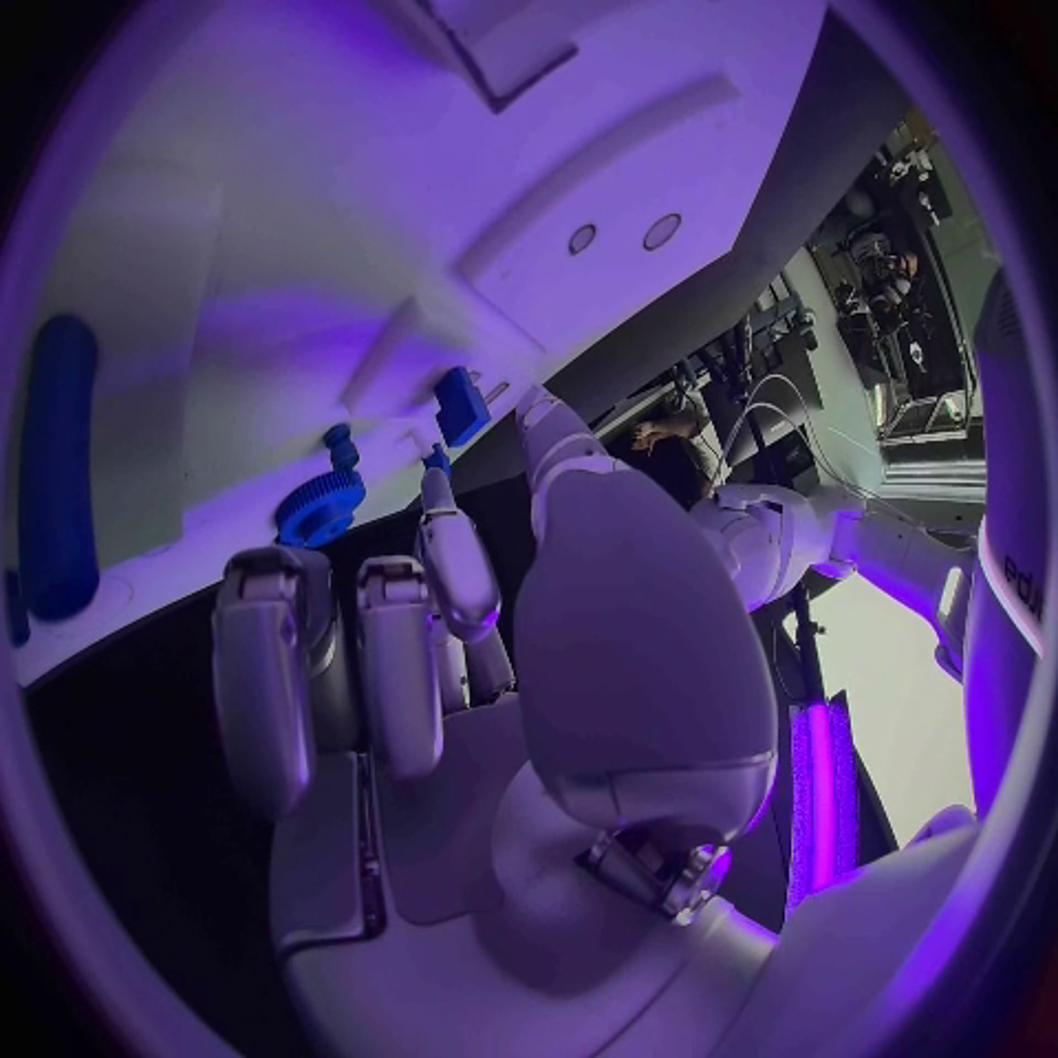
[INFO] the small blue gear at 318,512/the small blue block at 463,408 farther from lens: small blue gear
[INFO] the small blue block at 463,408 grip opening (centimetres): 2.3
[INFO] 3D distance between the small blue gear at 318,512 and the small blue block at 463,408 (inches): 4.2
